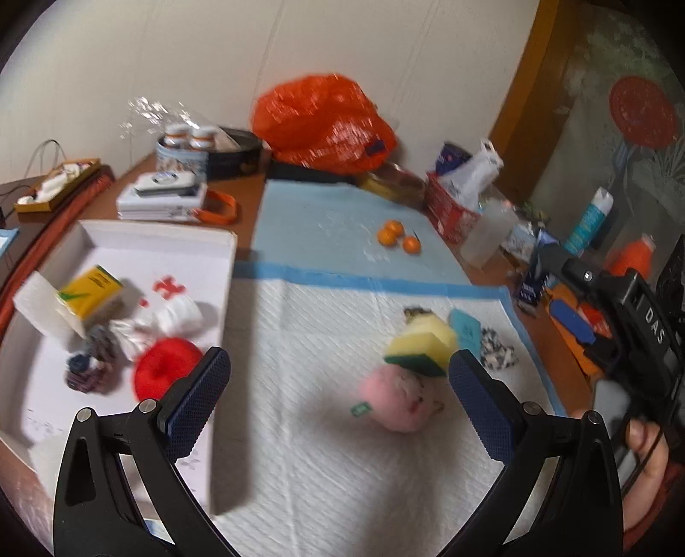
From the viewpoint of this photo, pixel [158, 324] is 194 mm away.
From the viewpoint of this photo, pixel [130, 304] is 222 mm away.
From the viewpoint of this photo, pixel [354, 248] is 428 mm away.
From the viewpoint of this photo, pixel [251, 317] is 271 mm away.
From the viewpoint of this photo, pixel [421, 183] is 608 mm away.
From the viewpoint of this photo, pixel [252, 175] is 527 mm away.
